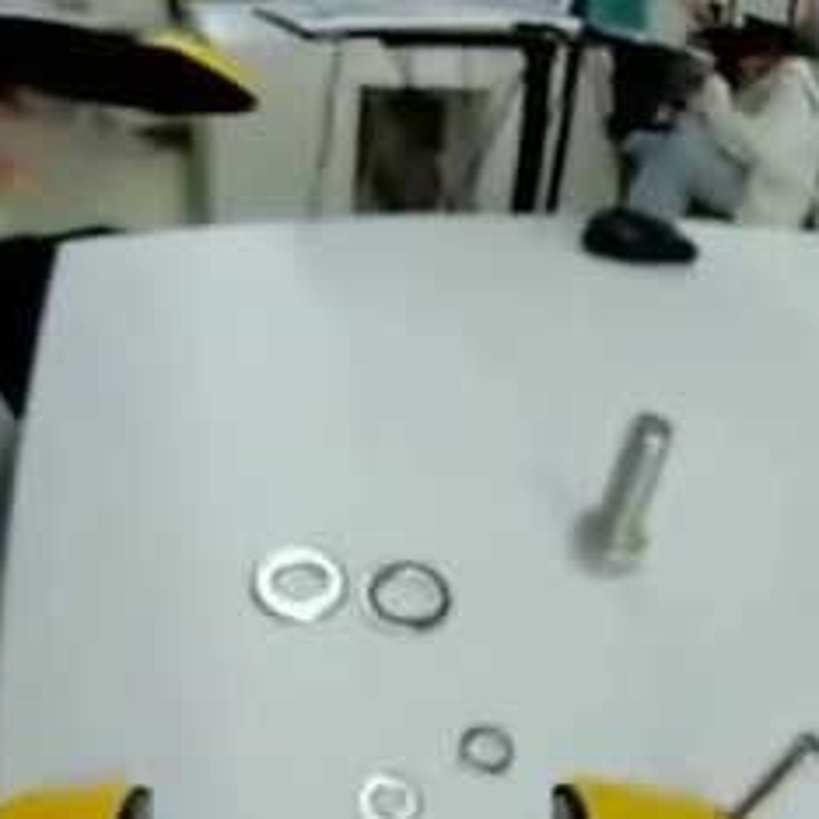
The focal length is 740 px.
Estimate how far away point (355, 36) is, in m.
0.54
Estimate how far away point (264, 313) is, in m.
0.45
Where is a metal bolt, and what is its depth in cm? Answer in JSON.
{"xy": [610, 537], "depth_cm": 28.1}
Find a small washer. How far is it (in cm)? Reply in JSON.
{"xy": [299, 561], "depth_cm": 28.6}
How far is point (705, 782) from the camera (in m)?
0.21
